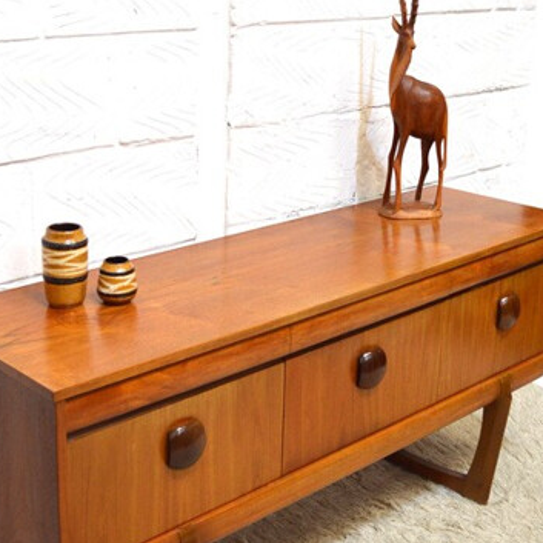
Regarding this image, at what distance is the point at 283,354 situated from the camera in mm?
1725

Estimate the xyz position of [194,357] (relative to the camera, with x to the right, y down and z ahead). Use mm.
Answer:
(-113, 126, 1582)

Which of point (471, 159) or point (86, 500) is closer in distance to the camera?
point (86, 500)

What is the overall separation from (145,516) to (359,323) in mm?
490

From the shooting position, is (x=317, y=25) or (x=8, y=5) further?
(x=317, y=25)

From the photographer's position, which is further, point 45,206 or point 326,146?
point 326,146

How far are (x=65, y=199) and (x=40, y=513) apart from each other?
0.56m

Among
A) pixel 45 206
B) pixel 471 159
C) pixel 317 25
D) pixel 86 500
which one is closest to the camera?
pixel 86 500

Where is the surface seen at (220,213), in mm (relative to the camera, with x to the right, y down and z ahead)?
(-101, -116, 2115)

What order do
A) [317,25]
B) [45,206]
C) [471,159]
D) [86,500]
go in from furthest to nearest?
[471,159]
[317,25]
[45,206]
[86,500]

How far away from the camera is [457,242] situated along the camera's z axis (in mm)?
2107

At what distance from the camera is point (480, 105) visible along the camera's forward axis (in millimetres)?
2675

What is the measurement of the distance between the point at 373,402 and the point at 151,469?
1.64 feet

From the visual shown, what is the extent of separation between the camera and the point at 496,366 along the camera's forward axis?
222 cm

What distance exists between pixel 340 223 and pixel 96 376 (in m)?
0.88

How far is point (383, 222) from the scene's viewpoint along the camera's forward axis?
224cm

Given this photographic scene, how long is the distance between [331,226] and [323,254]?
20cm

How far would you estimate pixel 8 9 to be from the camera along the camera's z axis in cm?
168

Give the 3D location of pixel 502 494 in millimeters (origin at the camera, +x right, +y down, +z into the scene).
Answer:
(502, 483, 2382)

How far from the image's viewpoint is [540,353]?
2.34 m

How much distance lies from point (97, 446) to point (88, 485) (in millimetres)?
56

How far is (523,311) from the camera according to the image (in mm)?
2244

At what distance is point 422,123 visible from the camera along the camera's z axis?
2.12 m
